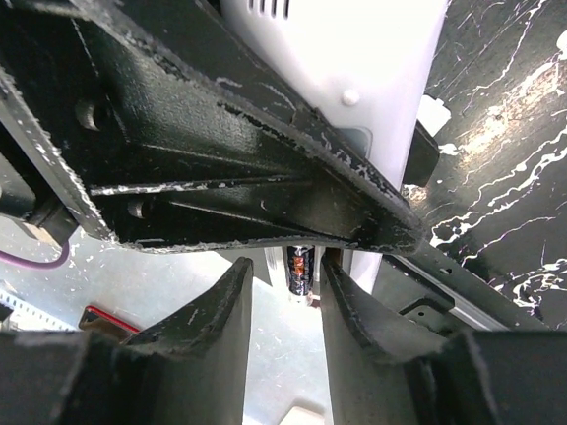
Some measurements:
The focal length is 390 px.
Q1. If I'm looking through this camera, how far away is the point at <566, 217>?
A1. 30.7 centimetres

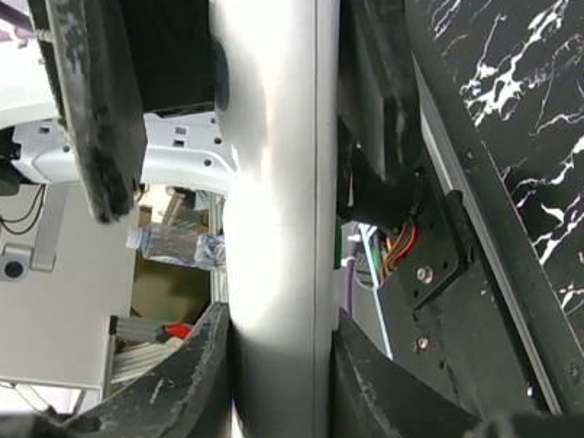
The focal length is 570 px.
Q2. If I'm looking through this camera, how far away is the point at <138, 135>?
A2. 11.5 centimetres

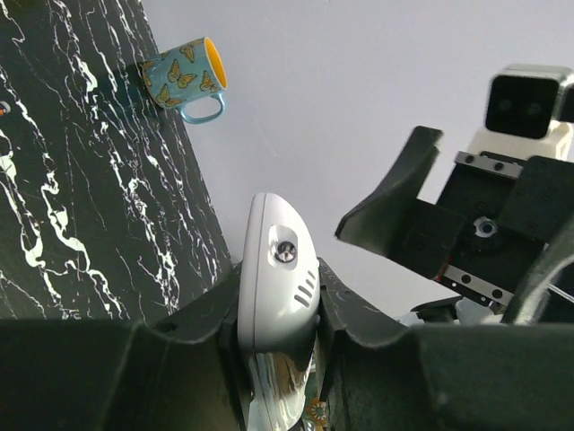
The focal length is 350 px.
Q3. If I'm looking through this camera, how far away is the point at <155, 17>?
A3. 66.3 centimetres

